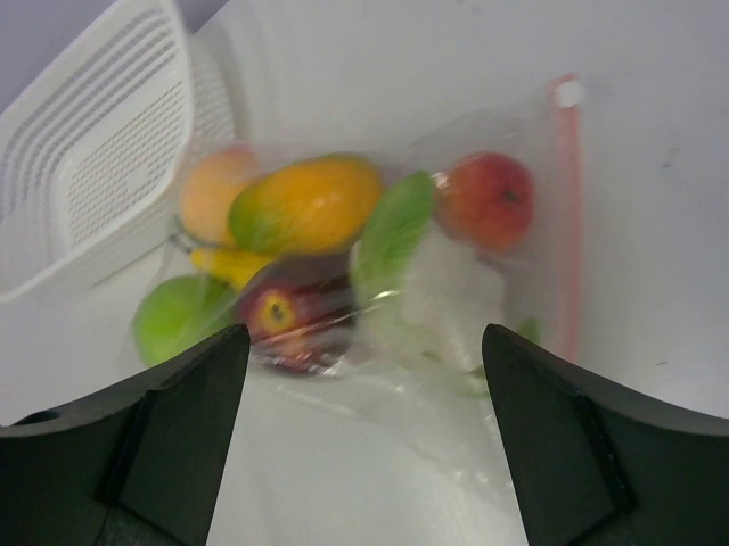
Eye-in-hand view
If a pan meant to centre the red apple @ [486, 192] went the right way but far too far, which edge of the view would the red apple @ [486, 192] drift toward, left or right?
=> left
If the red apple @ [486, 192] and the green apple @ [188, 307] were accidentally swapped, on which side of the green apple @ [188, 307] would the red apple @ [486, 192] then be, right or left?
=> left
Which half of the photo would a careless crop have to discard to lose the green apple @ [188, 307], left or right?
=> left
